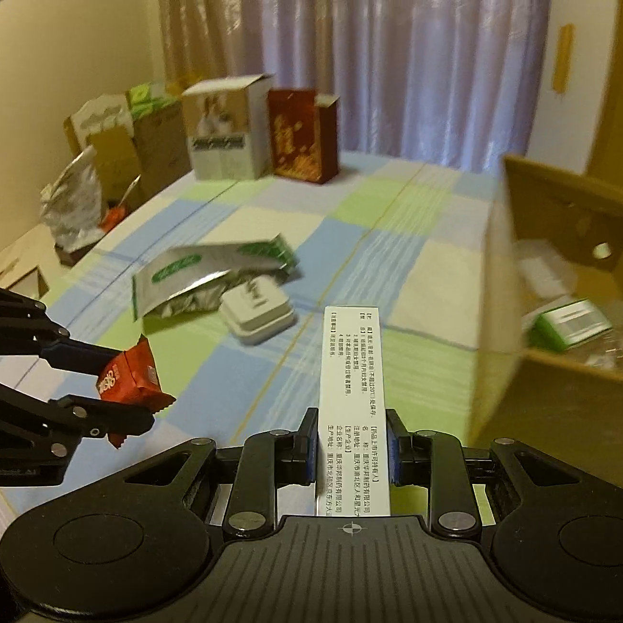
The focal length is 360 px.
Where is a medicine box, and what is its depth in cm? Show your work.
Position in the image: (352, 374)
Endpoints: (318, 411), (385, 411)
Apparent size = 385 − 318 = 67 px
True size ≈ 2.4 cm
Depth = focal length × true size ÷ apparent size = 360 × 2.4 ÷ 67 = 12.9 cm
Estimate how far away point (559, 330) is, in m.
0.184
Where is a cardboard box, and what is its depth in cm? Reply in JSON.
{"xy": [568, 408], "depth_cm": 17.1}
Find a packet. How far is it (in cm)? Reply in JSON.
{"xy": [132, 376], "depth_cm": 16.3}
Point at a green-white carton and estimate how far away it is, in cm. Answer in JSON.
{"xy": [568, 326], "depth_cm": 18.6}
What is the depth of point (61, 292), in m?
0.392
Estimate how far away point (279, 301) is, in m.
0.335
